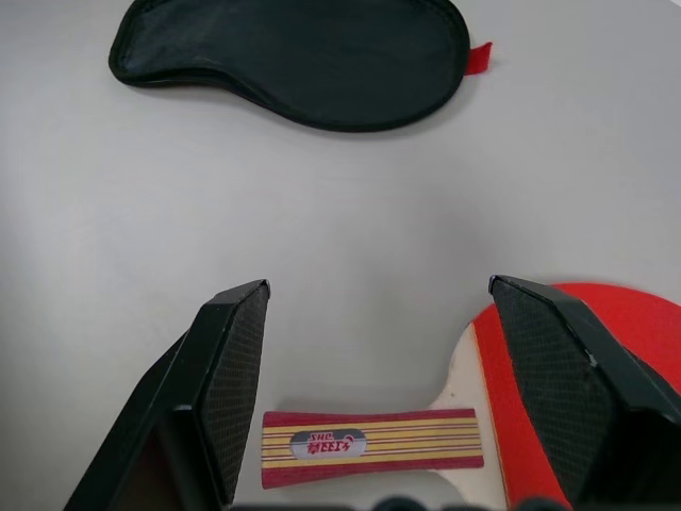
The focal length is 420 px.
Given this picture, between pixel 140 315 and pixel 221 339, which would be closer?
pixel 221 339

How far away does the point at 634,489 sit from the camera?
62 millimetres

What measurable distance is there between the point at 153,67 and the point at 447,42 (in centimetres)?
21.8

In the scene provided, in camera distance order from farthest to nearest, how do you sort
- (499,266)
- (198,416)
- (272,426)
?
(499,266), (272,426), (198,416)

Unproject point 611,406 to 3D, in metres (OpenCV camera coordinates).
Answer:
(0.040, 0.022, 0.061)

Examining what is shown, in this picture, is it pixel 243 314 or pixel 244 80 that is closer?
pixel 243 314

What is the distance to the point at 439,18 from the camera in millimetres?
328

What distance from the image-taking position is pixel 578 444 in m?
0.069

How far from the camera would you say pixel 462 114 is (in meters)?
0.294

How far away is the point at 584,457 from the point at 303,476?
12.9 cm

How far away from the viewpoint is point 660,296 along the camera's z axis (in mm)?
242

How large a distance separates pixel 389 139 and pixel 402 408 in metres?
0.170

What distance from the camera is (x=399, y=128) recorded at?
28.6 centimetres

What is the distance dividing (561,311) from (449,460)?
0.419 ft

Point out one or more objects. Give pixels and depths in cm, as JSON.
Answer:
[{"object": "striped handle label", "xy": [331, 441], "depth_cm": 17.4}]

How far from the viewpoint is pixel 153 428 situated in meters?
0.058

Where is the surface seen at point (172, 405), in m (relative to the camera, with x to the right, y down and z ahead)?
(-0.023, 0.022, 0.060)

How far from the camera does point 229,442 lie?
72mm
